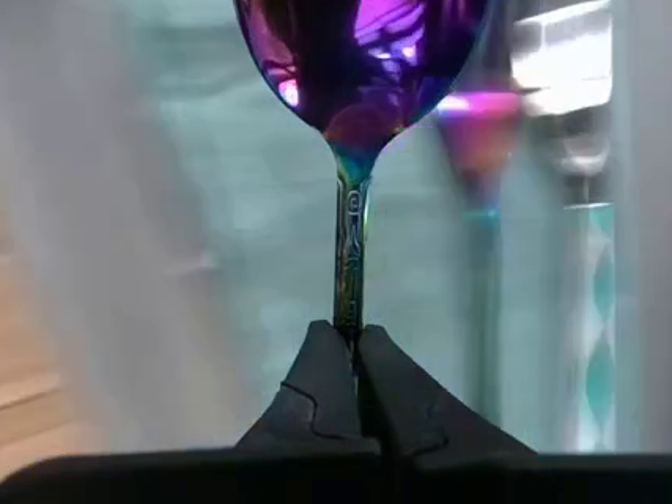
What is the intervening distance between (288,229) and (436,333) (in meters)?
0.056

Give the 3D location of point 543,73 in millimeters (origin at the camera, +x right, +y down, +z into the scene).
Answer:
(59, -50, 147)

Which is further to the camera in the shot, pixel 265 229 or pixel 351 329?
pixel 265 229

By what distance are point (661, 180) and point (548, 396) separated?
7.7 centimetres

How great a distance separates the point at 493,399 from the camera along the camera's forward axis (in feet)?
0.548

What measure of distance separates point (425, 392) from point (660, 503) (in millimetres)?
39

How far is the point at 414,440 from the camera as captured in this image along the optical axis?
2.37 inches

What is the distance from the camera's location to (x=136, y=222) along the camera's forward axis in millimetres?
136

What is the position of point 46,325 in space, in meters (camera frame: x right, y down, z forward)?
(-0.082, 0.021, 0.140)

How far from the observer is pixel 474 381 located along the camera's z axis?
165 millimetres

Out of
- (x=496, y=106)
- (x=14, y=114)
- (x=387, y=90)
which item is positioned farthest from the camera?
(x=496, y=106)

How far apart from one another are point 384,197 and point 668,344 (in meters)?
0.112

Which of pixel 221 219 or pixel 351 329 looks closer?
pixel 351 329

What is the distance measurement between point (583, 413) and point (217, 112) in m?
0.153

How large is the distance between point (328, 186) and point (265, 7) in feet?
0.215

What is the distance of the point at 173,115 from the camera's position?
132 millimetres

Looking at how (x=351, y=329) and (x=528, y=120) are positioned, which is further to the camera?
(x=528, y=120)

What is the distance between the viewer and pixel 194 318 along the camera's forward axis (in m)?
0.144

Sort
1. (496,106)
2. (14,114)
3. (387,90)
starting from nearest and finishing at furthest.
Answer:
(387,90) < (14,114) < (496,106)

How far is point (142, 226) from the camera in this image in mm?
136

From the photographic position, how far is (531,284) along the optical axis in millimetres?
161

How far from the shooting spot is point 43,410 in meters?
0.146

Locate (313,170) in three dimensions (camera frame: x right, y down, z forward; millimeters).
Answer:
(-6, -22, 142)
